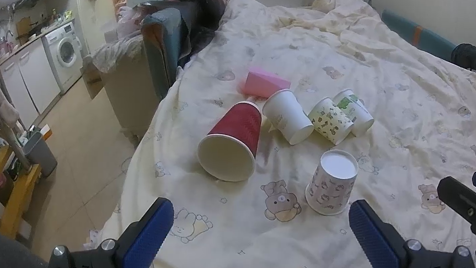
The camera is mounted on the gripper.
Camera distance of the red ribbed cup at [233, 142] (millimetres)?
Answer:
The red ribbed cup at [233, 142] sits about 266 millimetres away.
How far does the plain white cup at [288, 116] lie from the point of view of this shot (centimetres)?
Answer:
Maybe 34.7 centimetres.
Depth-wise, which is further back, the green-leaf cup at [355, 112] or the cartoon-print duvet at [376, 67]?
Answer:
The cartoon-print duvet is farther.
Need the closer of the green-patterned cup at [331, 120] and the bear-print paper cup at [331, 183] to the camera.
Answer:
Going with the bear-print paper cup.
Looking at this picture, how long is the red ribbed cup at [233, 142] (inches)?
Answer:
Around 5.0 inches, longest side.
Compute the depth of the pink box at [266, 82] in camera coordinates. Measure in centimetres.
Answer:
Estimated at 44.5 centimetres.
